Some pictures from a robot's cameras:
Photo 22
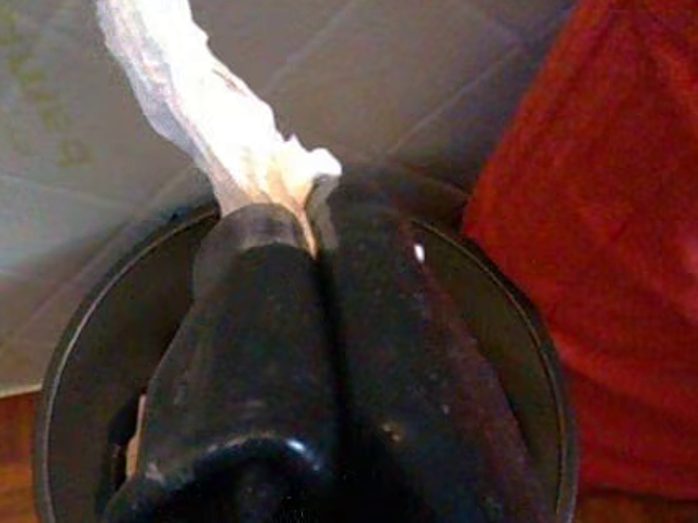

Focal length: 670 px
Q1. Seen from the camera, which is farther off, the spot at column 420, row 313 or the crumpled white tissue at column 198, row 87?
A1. crumpled white tissue at column 198, row 87

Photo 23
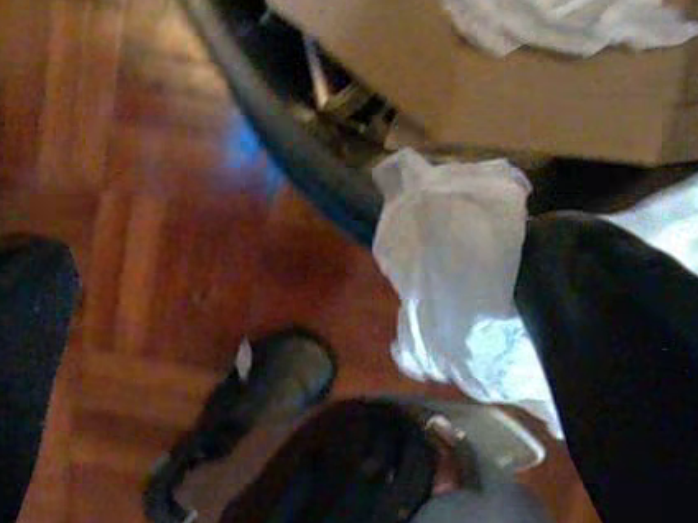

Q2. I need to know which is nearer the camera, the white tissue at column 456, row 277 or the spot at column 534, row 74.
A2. white tissue at column 456, row 277

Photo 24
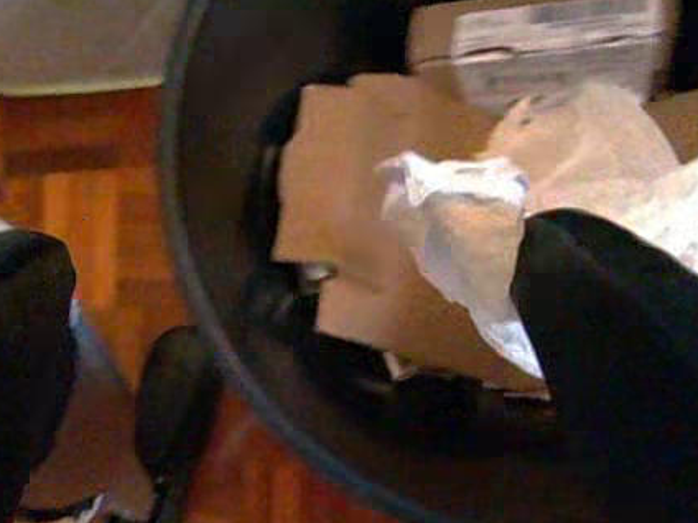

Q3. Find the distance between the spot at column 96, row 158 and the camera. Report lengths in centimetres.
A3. 59.5

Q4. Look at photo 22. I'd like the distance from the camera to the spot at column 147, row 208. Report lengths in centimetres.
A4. 39.4

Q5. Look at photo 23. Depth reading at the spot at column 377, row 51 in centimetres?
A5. 28.6

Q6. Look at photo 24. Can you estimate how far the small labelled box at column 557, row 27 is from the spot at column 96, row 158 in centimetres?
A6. 41.9

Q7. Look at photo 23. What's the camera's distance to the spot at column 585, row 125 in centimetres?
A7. 29.8

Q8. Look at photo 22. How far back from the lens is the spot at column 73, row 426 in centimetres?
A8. 36.9

